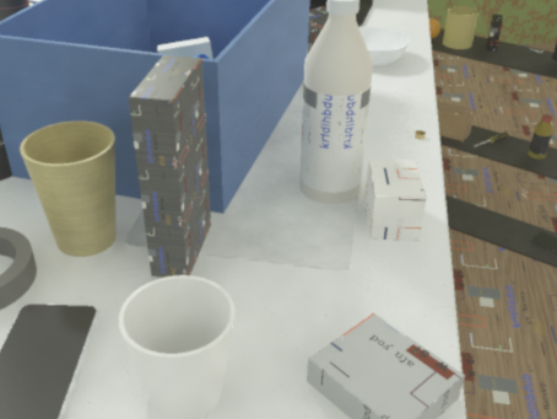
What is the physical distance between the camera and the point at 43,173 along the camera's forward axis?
558mm

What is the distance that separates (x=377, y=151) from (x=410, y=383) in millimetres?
387

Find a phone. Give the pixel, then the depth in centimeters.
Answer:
(30, 382), 48.6 centimeters

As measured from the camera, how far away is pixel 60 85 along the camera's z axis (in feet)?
2.131

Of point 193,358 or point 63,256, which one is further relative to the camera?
point 63,256

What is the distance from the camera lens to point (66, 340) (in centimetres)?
52.2

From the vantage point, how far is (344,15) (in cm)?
60.4

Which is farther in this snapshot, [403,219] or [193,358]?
[403,219]

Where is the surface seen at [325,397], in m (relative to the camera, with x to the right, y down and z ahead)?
(0.036, 0.142, 0.490)

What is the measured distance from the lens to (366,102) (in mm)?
651

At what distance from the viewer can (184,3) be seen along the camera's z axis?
968 millimetres

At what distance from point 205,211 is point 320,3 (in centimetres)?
74.7

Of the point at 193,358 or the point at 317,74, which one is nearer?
the point at 193,358

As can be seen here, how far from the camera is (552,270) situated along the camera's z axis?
2020mm

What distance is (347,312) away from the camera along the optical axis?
568 millimetres

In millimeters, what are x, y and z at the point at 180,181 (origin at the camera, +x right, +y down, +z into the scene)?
(-82, -24, 537)

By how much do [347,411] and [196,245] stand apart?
0.222 m

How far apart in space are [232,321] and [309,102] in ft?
0.934
